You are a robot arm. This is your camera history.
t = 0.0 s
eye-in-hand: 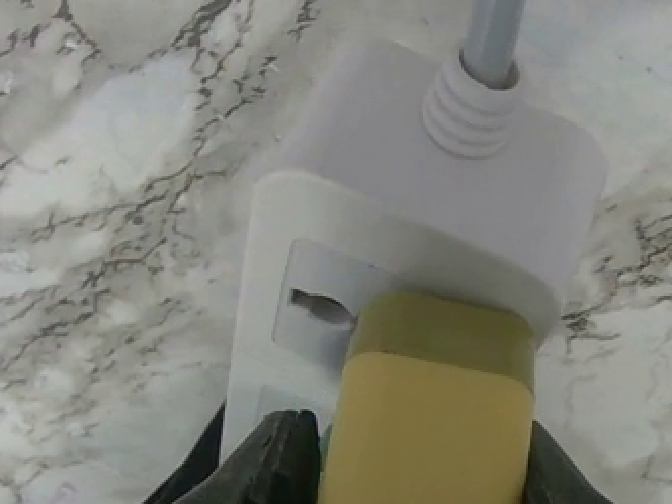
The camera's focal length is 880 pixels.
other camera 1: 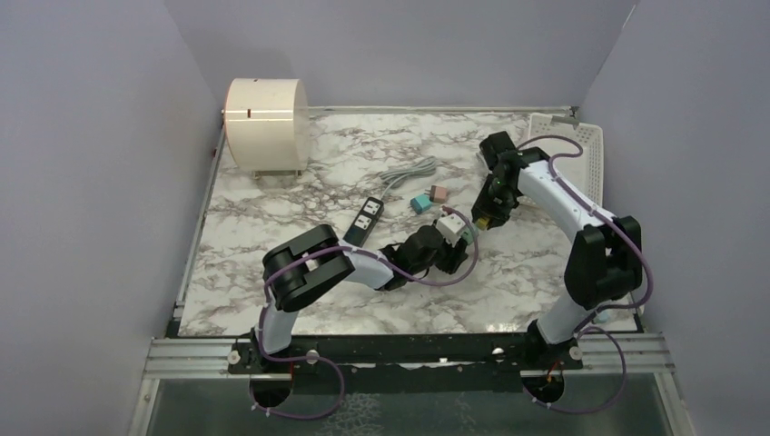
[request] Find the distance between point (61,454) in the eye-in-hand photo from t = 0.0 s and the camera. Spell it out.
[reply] Twelve inches
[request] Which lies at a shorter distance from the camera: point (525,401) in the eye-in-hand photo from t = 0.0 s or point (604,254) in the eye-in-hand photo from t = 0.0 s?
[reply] Point (525,401) in the eye-in-hand photo from t = 0.0 s
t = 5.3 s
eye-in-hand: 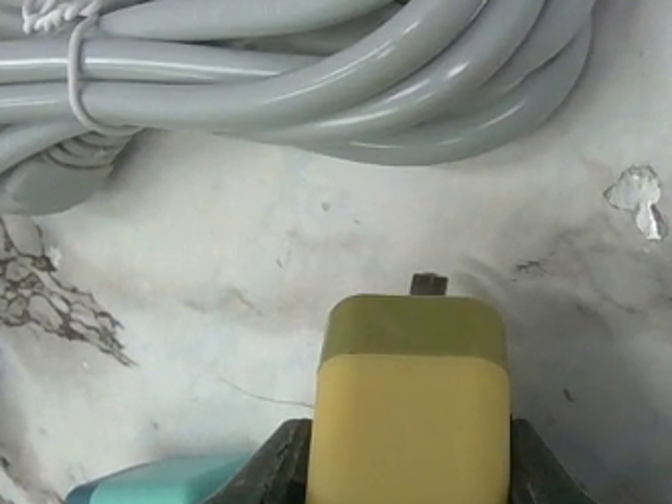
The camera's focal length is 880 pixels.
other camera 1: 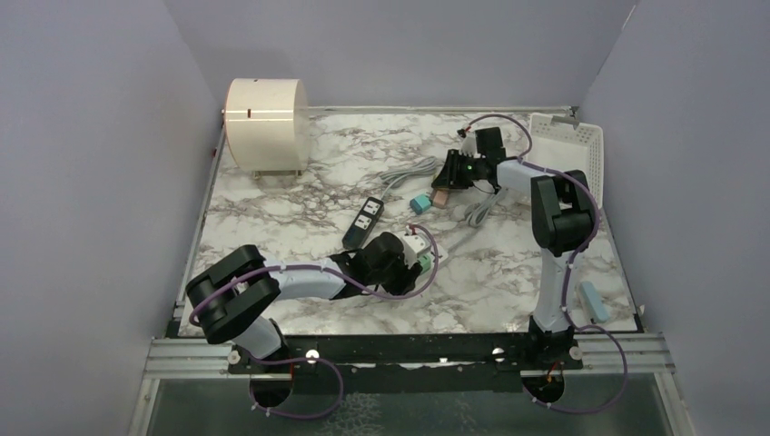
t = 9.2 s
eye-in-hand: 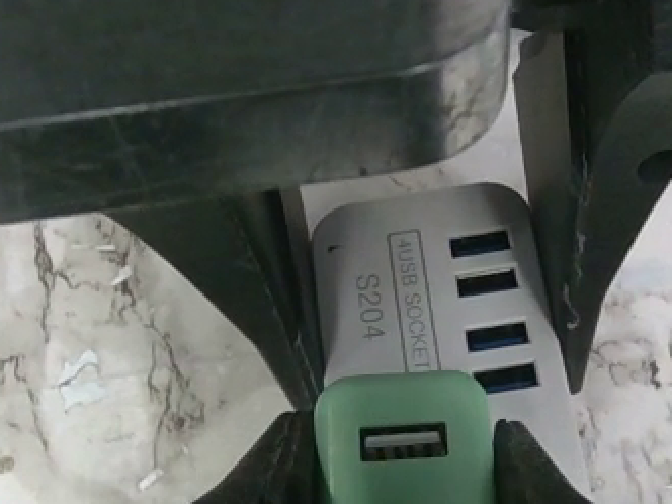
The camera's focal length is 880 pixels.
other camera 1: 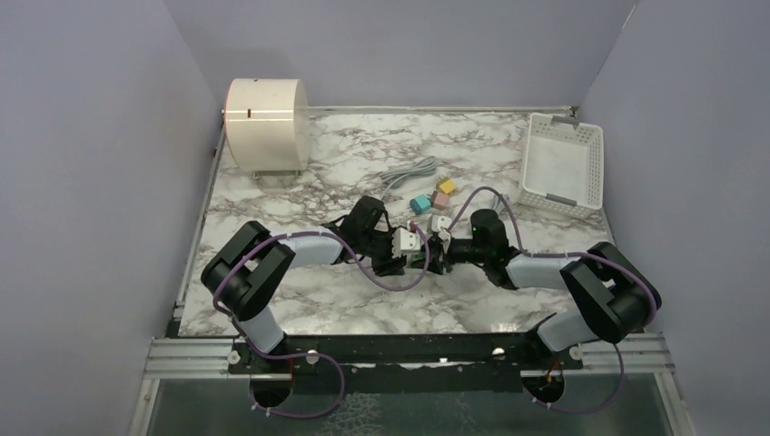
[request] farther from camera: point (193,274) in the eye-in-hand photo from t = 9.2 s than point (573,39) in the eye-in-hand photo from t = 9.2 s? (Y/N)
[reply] Y
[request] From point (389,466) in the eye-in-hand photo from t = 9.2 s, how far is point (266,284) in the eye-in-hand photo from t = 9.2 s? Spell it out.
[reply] Two inches
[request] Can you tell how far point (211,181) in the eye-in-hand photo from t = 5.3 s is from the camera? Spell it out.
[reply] Eight inches
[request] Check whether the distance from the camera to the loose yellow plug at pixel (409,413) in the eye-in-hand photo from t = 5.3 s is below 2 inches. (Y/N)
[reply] N
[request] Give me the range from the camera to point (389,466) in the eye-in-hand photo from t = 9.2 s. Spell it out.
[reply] Five inches
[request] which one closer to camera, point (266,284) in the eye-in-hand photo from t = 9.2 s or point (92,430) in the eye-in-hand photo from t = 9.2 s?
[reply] Point (266,284) in the eye-in-hand photo from t = 9.2 s
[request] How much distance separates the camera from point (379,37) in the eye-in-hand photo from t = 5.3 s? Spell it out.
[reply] Five inches
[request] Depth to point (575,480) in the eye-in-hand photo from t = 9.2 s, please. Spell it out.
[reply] Six inches
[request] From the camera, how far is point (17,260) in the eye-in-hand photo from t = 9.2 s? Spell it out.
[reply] Ten inches
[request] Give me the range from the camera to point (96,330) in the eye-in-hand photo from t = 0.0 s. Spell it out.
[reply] Eleven inches
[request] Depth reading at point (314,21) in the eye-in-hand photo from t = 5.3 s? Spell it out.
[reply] Five inches
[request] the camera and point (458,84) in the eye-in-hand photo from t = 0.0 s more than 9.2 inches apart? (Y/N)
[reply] N
